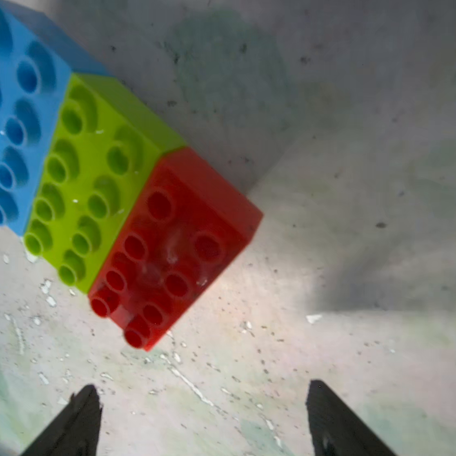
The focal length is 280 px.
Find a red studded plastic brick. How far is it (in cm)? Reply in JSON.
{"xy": [191, 223], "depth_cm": 7.5}
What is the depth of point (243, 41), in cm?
8.9
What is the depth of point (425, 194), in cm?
8.6
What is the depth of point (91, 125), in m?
0.076
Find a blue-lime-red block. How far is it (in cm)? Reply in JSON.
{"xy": [28, 57], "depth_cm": 7.4}
